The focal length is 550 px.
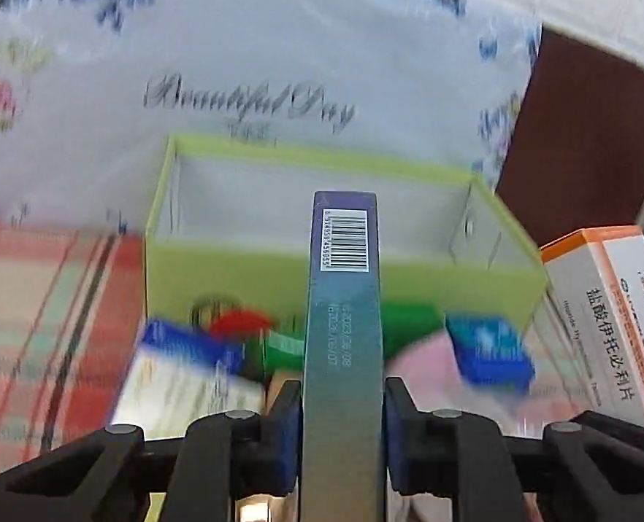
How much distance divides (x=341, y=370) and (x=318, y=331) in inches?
0.50

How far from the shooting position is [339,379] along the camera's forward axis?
5.18 inches

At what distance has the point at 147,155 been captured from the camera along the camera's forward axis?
429 millimetres

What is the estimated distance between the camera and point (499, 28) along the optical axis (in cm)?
40.9

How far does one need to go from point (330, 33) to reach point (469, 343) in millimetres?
254

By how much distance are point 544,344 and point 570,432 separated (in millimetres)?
375

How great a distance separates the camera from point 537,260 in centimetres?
37.0

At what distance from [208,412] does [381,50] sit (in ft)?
1.01

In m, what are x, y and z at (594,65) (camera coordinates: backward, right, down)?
(-0.439, 0.254, -0.184)

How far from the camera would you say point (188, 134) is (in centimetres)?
42.4

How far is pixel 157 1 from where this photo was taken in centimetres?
35.9

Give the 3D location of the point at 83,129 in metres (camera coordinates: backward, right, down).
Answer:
(-0.404, -0.195, -0.107)

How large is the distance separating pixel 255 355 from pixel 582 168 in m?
0.40

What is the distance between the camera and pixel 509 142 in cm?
47.4

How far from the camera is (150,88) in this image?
396mm

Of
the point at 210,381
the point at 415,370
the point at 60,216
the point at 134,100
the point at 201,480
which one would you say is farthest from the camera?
the point at 60,216

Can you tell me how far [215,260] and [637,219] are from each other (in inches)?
20.55

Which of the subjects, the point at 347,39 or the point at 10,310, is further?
the point at 347,39

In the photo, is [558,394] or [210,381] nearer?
[210,381]

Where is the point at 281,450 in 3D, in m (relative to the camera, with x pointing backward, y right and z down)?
(-0.099, -0.008, 0.036)

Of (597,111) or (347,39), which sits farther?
(597,111)

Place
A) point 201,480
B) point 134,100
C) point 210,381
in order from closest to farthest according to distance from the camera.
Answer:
point 201,480 → point 210,381 → point 134,100

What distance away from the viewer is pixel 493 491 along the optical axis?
0.07 m
